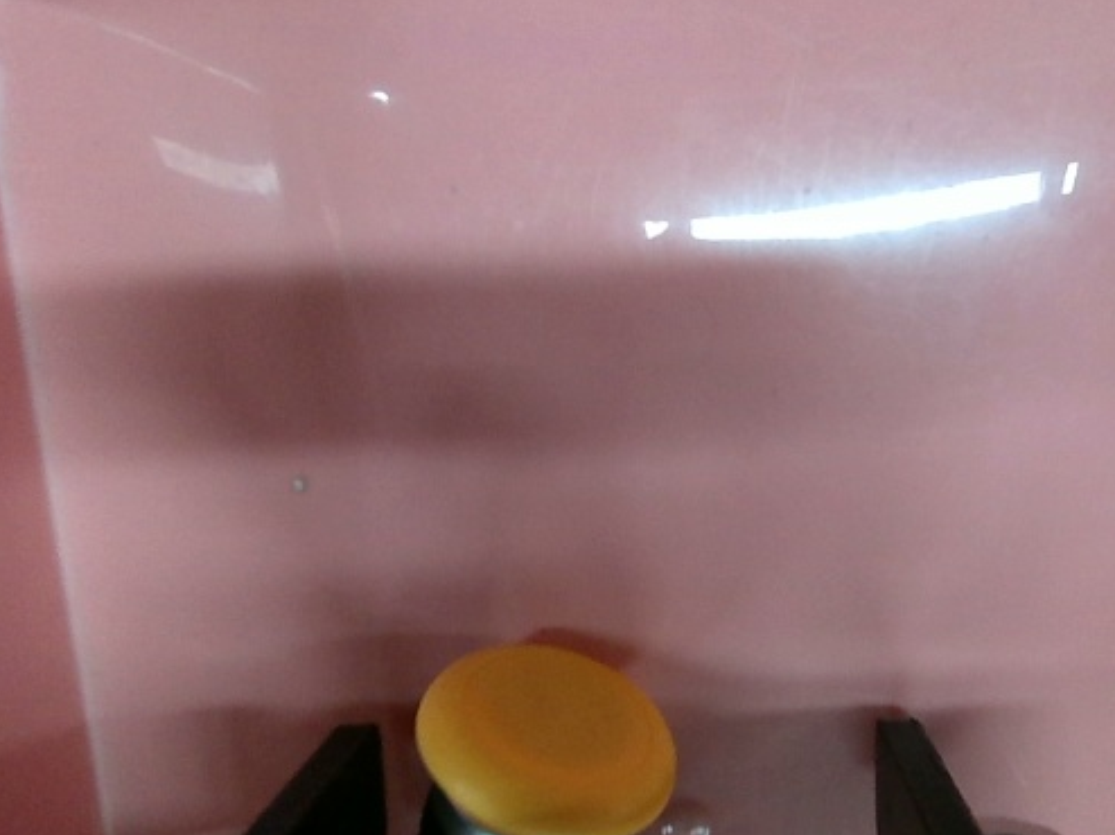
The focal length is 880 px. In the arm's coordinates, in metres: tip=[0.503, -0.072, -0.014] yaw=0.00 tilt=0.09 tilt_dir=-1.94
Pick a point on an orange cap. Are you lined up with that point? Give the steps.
Orange cap: pixel (549, 748)
Spot straight below the gripper: (629, 741)
Offset right in the picture ≈ -0.008 m
Offset up in the picture ≈ 0.018 m
Picture right, in the arm's axes = (cos(yaw), sin(yaw)) = (cos(0.00), sin(0.00)) = (1.000, 0.000)
Picture up, in the arm's axes = (-sin(yaw), cos(yaw)) = (0.000, 1.000)
Move = offset right × picture right + offset up × picture up = -0.008 × (1.000, 0.000) + 0.018 × (0.000, 1.000) = (-0.008, 0.018) m
New position = tip + move = (0.503, -0.072) + (-0.008, 0.018) = (0.495, -0.054) m
Length of the move = √((-0.008)² + 0.018²) = 0.01970 m
Lined up (within 0.02 m)? 0.01970 < 0.02, so yes
